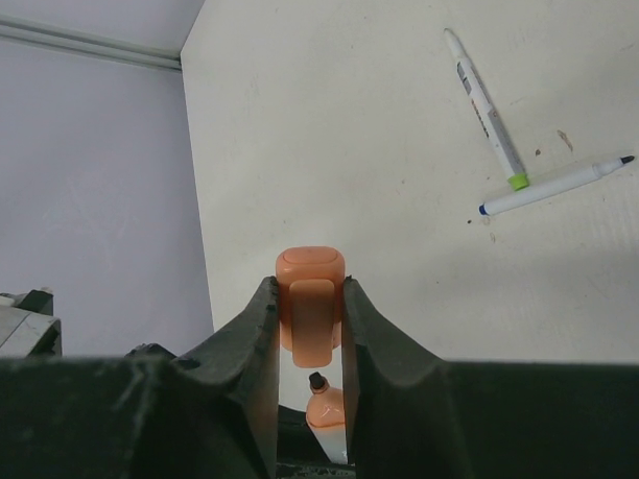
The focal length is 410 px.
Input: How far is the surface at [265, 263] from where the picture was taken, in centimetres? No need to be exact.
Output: 54 centimetres, roughly.
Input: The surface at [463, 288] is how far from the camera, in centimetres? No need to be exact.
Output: Maybe 29 centimetres.
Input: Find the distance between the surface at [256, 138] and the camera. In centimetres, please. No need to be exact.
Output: Estimated at 55 centimetres.
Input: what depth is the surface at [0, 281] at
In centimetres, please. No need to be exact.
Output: I'd say 62 centimetres.
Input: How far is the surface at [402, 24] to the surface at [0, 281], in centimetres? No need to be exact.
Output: That's roughly 68 centimetres.
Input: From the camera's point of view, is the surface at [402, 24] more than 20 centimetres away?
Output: yes
